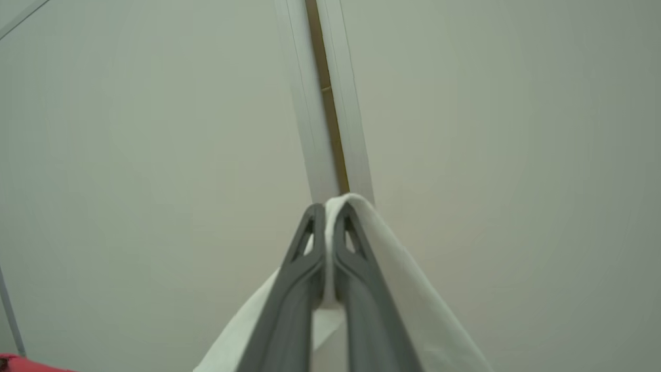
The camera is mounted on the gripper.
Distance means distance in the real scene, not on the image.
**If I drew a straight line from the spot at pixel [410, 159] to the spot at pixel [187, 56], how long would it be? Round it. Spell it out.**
Thirty-eight centimetres

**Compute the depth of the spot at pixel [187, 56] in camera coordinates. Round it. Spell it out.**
Fifty centimetres

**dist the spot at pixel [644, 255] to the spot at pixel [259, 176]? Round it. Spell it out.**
Forty-seven centimetres

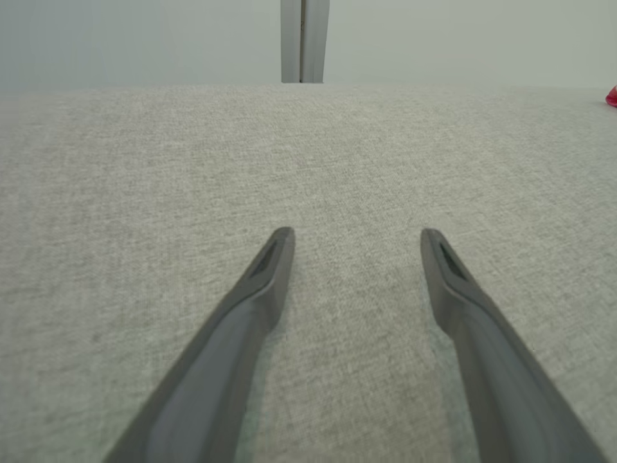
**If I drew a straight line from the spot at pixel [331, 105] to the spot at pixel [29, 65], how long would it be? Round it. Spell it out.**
Forty-nine centimetres

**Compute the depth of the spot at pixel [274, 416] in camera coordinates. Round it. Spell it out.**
Eight centimetres

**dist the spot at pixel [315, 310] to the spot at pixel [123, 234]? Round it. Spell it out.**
Seven centimetres

